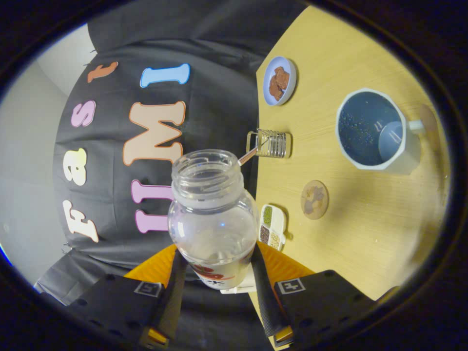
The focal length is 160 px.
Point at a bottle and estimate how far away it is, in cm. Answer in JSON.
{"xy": [213, 211], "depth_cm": 8.6}
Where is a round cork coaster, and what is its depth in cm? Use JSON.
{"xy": [315, 199], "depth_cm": 27.4}
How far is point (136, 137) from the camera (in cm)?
68.1
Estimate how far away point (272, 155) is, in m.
0.400
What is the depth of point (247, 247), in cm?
9.8
